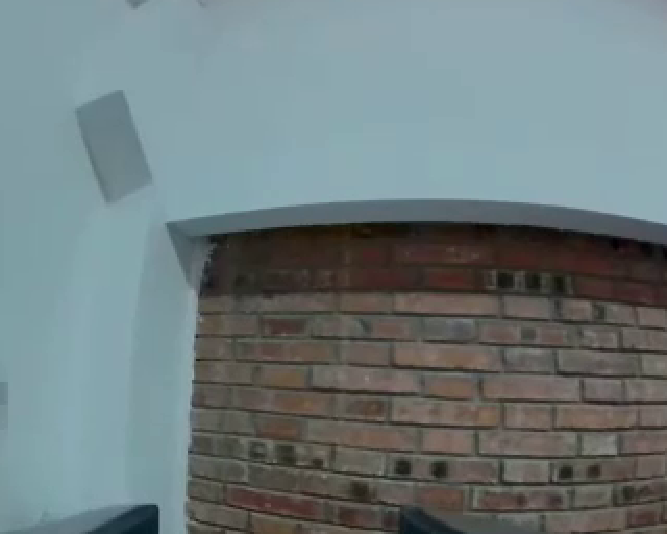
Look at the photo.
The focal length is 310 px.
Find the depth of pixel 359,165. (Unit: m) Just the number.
0.663
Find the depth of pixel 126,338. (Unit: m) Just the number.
0.528
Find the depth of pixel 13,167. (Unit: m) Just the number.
0.422
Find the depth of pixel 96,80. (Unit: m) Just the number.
0.588
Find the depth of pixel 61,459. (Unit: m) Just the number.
0.404
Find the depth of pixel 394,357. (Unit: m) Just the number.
0.665
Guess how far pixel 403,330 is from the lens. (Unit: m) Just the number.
0.686
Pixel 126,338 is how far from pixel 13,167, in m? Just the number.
0.412
